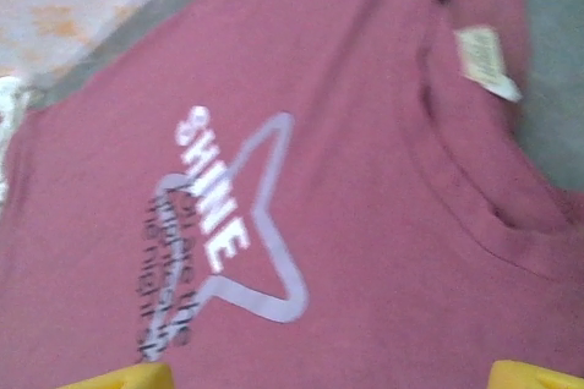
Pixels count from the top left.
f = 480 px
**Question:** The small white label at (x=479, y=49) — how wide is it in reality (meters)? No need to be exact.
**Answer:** Around 0.02 m

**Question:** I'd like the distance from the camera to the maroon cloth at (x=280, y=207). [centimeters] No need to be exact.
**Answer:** Around 29 cm

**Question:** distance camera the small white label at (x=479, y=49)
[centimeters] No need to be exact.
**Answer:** Around 23 cm

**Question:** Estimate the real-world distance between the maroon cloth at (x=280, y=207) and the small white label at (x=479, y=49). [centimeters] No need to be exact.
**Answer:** Around 14 cm

